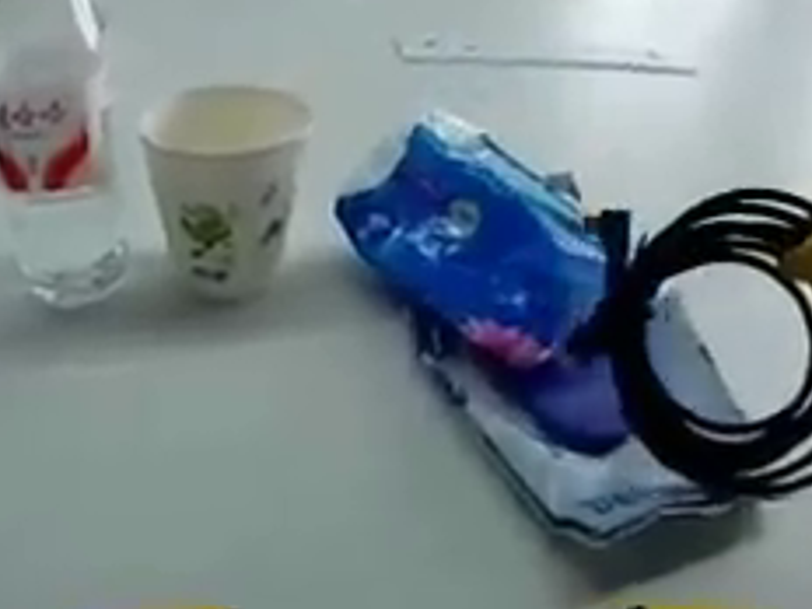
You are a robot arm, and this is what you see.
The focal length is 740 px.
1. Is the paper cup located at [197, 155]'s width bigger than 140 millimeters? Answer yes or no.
No.
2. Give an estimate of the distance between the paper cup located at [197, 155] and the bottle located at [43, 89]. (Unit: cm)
6.7 centimeters.
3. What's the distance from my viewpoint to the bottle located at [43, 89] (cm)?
24.4 centimeters.
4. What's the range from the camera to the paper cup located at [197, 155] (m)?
0.274 meters.
